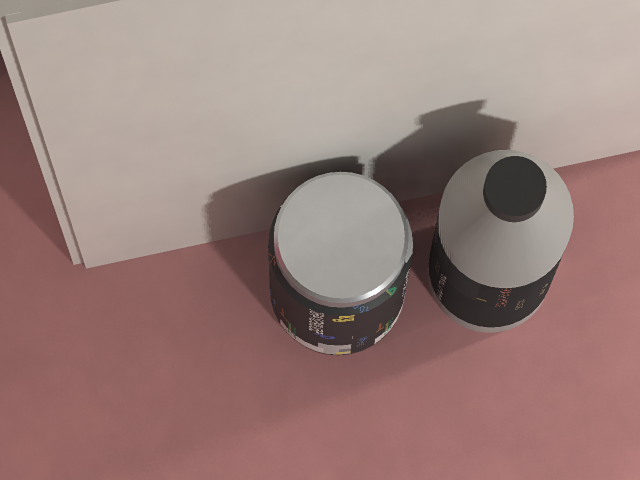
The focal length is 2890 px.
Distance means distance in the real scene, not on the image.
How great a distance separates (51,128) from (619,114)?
349 mm

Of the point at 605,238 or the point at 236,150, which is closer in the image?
the point at 236,150

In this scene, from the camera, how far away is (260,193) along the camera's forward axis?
1.507 m

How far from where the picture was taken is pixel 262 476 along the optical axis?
156.0cm

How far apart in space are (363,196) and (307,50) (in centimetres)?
19.7

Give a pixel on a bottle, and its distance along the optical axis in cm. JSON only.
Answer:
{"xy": [498, 240], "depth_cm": 142.4}

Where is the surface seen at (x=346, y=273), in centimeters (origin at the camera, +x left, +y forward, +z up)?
(-1.3, 144.9, -1.7)

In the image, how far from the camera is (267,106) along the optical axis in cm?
134.7

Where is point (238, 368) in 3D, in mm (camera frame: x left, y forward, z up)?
(44, 1573, -70)

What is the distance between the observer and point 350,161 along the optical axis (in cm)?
148.3

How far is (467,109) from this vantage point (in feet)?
4.703

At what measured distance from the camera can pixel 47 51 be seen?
1.191 metres

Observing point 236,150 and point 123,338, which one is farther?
point 123,338

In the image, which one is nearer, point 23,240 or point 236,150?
point 236,150

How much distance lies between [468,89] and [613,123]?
0.157 metres

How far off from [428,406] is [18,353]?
0.225 m

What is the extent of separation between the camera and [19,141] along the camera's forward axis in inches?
63.01

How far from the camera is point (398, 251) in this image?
1.452m
